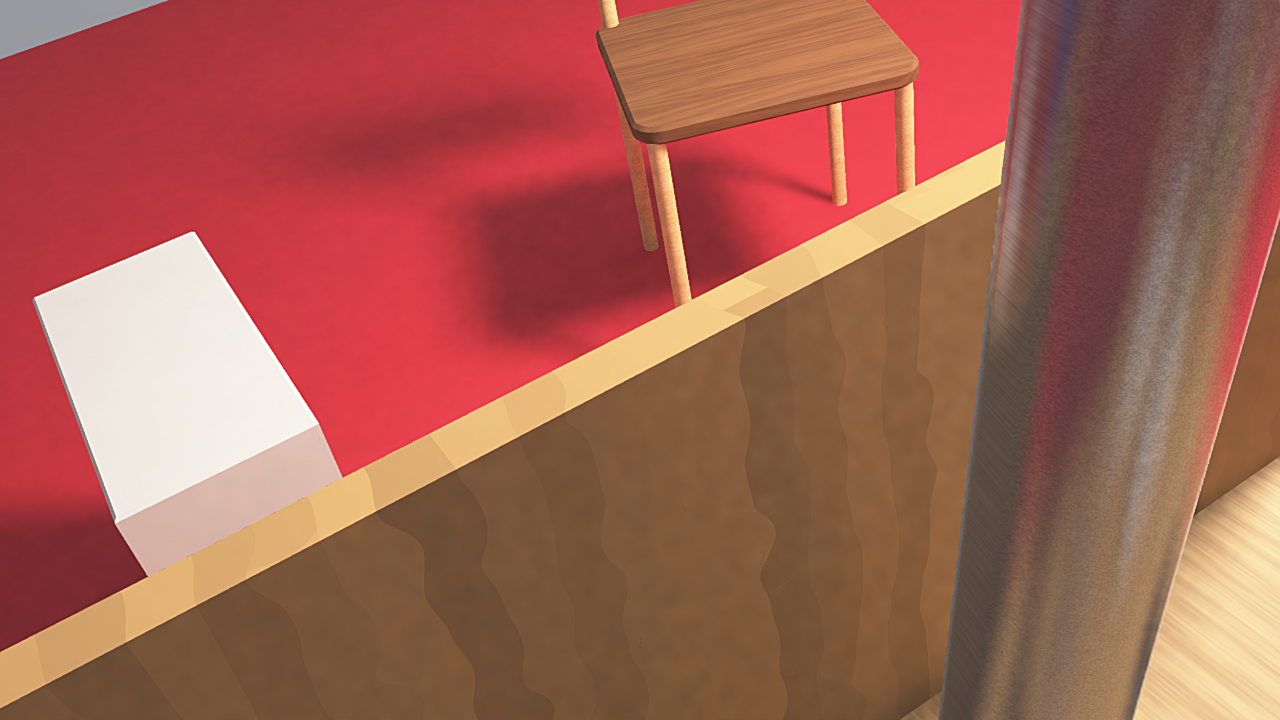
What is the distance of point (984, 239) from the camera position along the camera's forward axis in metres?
0.430

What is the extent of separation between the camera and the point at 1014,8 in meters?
2.884

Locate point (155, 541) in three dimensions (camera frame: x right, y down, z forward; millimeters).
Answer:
(-490, 184, 1216)

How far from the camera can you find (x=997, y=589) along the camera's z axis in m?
0.274

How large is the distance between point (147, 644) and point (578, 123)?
2.539m

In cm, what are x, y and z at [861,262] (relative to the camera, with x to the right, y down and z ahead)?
(7.4, -3.2, 40.1)

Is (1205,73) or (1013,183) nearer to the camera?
(1205,73)

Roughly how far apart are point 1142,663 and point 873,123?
2.387 m

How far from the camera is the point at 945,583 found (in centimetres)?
53.3

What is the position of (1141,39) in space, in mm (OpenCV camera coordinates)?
(77, -49, 184)

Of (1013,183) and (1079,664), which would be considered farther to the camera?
(1079,664)

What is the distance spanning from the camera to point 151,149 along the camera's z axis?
3042mm

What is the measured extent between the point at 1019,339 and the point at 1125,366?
20 mm

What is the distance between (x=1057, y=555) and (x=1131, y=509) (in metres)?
0.020

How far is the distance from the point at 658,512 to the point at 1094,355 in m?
0.208

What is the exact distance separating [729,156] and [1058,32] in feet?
7.866

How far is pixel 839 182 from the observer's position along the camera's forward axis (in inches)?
91.03

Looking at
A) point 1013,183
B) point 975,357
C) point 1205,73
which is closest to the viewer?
point 1205,73

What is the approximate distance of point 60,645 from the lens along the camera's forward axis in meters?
0.321

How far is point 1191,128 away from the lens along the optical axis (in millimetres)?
189

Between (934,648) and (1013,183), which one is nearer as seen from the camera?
(1013,183)

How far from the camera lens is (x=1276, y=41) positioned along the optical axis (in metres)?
0.181

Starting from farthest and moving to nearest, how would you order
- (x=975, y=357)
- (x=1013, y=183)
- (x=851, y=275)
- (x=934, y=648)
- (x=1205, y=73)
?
(x=934, y=648) > (x=975, y=357) > (x=851, y=275) > (x=1013, y=183) > (x=1205, y=73)
